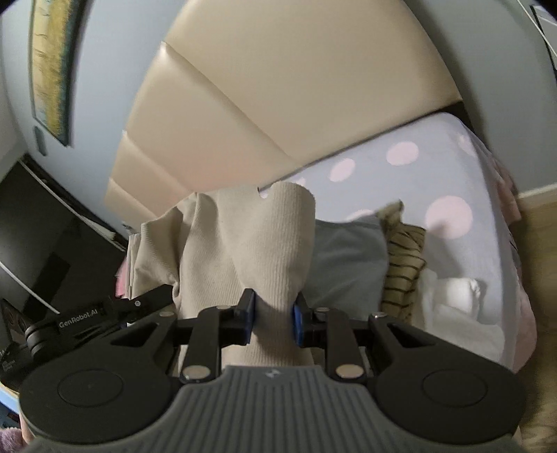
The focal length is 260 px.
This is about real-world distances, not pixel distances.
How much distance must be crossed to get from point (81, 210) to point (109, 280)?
2.609ft

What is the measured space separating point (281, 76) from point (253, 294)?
22.39 inches

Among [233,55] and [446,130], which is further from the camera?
[233,55]

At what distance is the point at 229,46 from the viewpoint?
0.49m

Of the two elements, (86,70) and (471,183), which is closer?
(471,183)

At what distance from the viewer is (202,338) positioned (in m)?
0.07

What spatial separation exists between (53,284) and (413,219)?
265.1 cm

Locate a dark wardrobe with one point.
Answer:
(41, 223)

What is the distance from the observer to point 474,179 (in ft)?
0.98

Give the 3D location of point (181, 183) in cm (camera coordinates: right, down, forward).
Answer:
(-38.3, -20.4, 101.7)

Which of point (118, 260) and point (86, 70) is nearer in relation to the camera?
point (86, 70)

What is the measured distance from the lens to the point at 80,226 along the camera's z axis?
2056 millimetres

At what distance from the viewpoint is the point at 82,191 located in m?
1.84

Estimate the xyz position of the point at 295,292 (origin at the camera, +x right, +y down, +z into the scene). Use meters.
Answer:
(0.010, 0.028, 0.119)

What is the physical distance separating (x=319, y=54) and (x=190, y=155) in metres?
0.58

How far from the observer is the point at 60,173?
1721 mm

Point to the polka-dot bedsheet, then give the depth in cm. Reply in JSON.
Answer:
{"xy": [434, 174], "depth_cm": 36.7}

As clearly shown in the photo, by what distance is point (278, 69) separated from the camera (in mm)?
514

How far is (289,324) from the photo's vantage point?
11.3 centimetres
